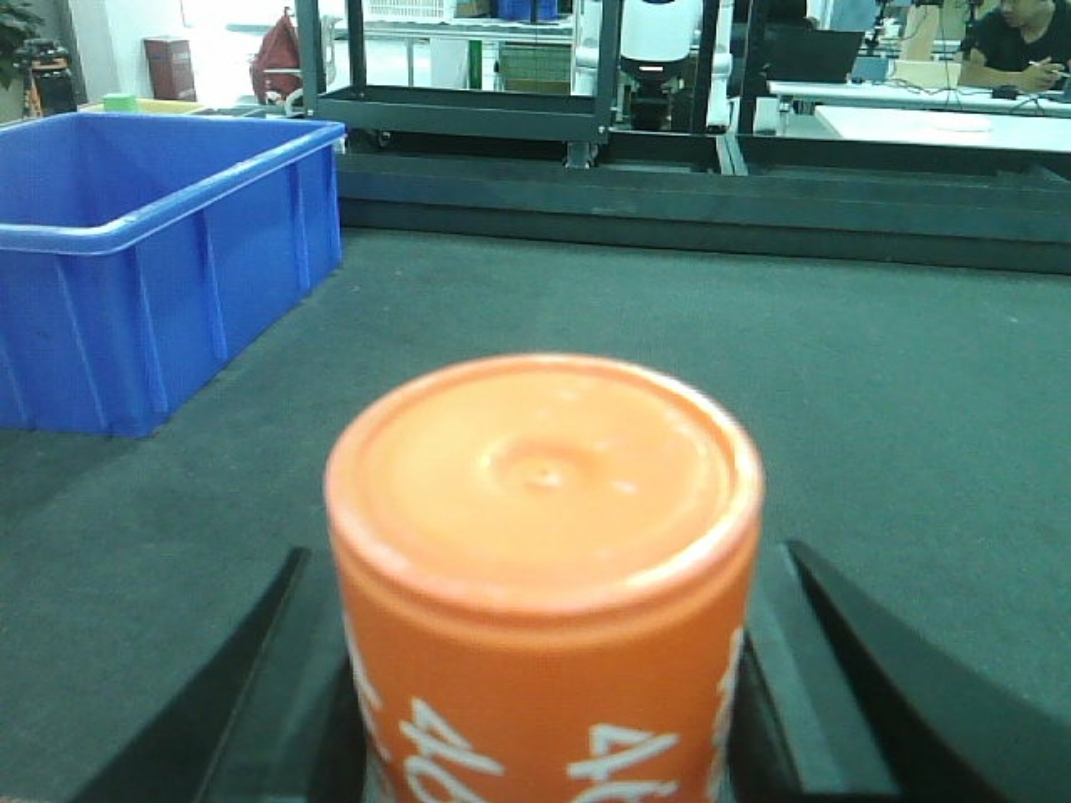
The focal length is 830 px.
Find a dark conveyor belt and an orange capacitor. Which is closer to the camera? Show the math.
Dark conveyor belt: at (804, 402), depth ≈ 74.3 cm
Orange capacitor: at (546, 552), depth ≈ 7.9 cm
Depths: 7.9 < 74.3
Closer to the camera: orange capacitor
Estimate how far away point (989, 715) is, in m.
0.072
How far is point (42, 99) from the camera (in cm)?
156.7
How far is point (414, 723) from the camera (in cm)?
8.0
